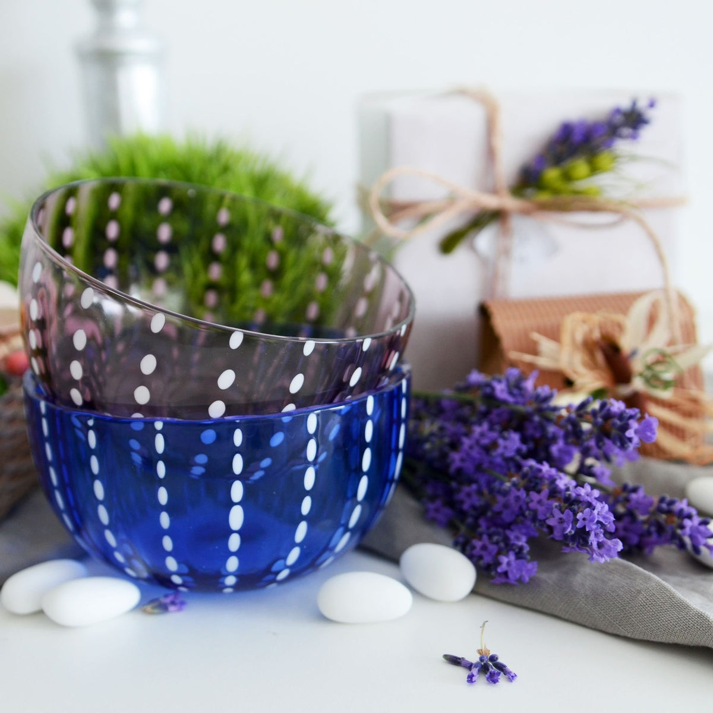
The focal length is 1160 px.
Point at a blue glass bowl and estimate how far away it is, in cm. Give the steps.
Pixel: (221, 485)
Endpoints: (44, 491), (395, 479)
Span in the image = √((395 − 44)² + (491 − 479)²) = 351 px
Actual span ≈ 11.7 cm
Distance from the camera = focal length × actual span ÷ span in the image = 1160 × 11.7 ÷ 351 = 38.7 cm
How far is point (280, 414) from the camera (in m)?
0.378
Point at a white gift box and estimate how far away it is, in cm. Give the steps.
Pixel: (535, 242)
Endpoints: (367, 231), (678, 174)
Span in the image = √((678 − 367)² + (231 − 174)²) = 316 px
Actual span ≈ 14.4 cm
Distance from the camera = focal length × actual span ÷ span in the image = 1160 × 14.4 ÷ 316 = 52.9 cm
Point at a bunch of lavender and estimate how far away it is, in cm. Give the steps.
Pixel: (567, 163)
Endpoints: (441, 251), (655, 103)
Span in the image = √((655 − 441)² + (251 − 103)²) = 260 px
Actual span ≈ 11.6 cm
Distance from the camera = focal length × actual span ÷ span in the image = 1160 × 11.6 ÷ 260 = 51.8 cm
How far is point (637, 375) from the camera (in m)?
0.487
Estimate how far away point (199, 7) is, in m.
0.670
